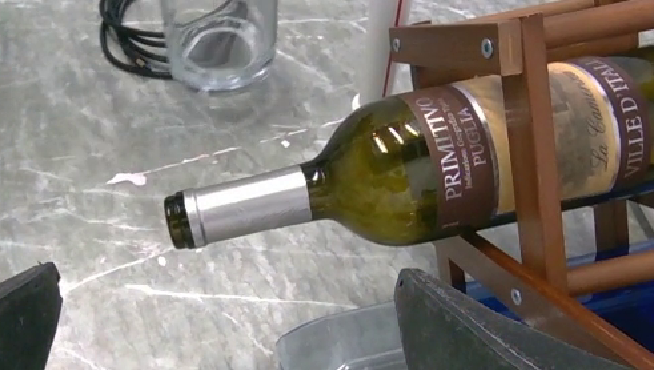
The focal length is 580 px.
Q1. what is distance of the surface at 362,179 to the camera
In millimetres, please. Reply in plain English.
A1. The depth is 271 mm.

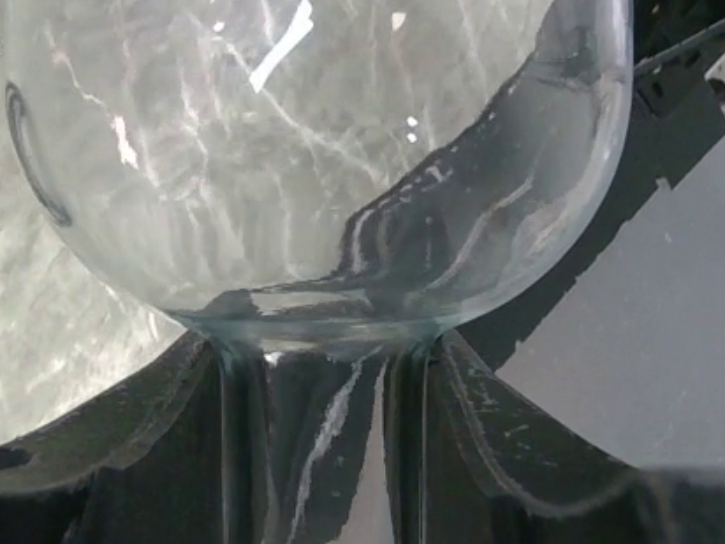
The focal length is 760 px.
Q2. what is distance of the surface at 402,73 to the camera
In millimetres, please. Reply in plain English.
A2. The depth is 76 mm.

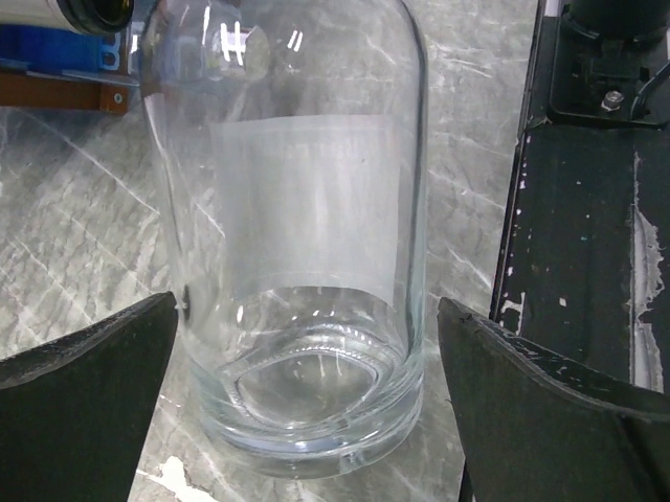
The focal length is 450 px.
Q3. what is distance of the surface at 47,149 to the camera
In millimetres, please. Reply in plain English.
A3. The depth is 346 mm.

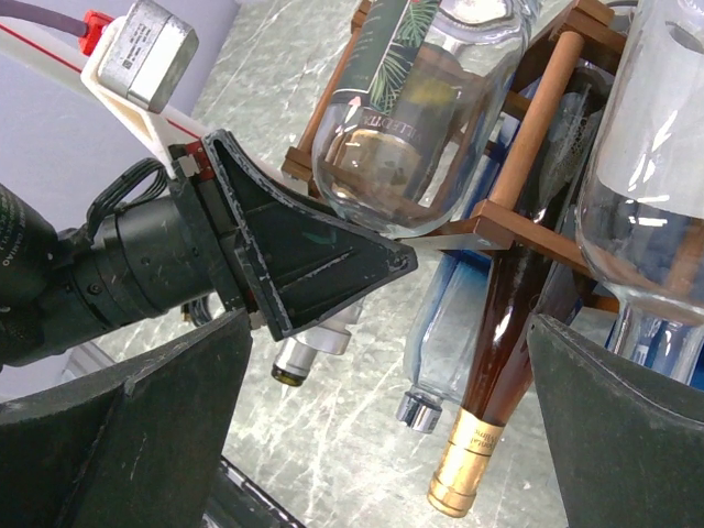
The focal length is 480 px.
Q4. what is distance of the surface at 59,388 to the camera
In millimetres, please. Reply in plain English.
A4. The depth is 90 mm.

